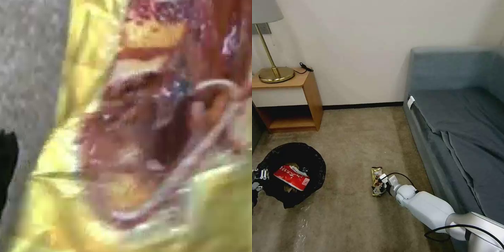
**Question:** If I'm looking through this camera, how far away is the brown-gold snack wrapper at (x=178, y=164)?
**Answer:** Approximately 0.120 metres.

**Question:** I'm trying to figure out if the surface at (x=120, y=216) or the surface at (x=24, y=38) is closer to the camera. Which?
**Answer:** The surface at (x=120, y=216).

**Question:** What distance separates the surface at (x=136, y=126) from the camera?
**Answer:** Approximately 0.126 metres.

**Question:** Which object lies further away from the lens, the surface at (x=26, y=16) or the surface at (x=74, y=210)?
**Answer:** The surface at (x=26, y=16).

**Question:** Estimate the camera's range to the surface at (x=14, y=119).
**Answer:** Approximately 0.139 metres.

